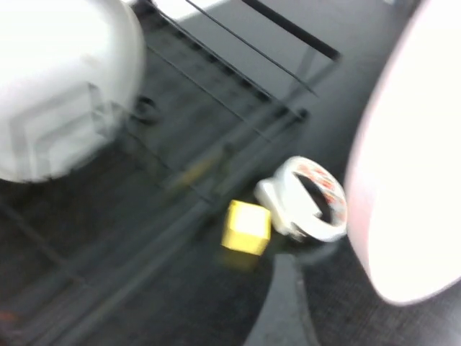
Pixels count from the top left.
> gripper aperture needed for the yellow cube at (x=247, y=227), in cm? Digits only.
5.3
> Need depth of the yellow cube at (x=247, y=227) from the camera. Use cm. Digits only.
46.4
